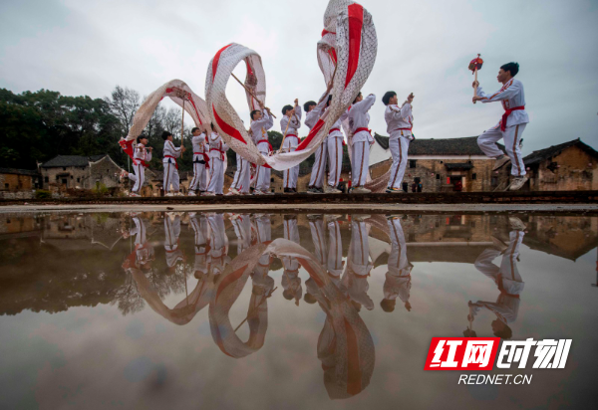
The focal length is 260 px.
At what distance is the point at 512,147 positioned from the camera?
16.3 ft

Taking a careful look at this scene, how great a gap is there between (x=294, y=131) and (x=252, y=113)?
1128mm

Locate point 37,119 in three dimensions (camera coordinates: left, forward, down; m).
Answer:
(39.72, 39.94, -12.94)

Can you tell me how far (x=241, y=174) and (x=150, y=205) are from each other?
2.68 m

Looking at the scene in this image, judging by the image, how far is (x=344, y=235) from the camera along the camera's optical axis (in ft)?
5.43

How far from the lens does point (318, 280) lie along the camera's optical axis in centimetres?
81

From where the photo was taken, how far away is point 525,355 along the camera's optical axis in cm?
47

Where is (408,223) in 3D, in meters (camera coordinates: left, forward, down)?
(-0.93, 2.24, 0.16)

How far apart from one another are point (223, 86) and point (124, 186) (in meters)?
36.3

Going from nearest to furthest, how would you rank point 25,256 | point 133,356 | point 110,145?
1. point 133,356
2. point 25,256
3. point 110,145

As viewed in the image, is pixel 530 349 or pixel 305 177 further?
pixel 305 177

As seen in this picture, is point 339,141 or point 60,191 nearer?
point 339,141

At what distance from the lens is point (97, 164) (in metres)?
35.2

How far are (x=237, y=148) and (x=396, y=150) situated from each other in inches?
141

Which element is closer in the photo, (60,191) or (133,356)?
(133,356)

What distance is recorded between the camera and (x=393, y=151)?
5.85m

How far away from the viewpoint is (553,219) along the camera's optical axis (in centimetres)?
236

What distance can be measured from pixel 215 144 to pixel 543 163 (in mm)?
22893

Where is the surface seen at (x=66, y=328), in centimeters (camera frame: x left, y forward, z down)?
(47, 53, 25)

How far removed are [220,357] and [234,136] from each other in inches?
144

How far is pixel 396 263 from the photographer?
101cm

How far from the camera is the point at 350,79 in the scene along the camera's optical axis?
354 centimetres

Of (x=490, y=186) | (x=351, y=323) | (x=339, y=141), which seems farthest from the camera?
(x=490, y=186)
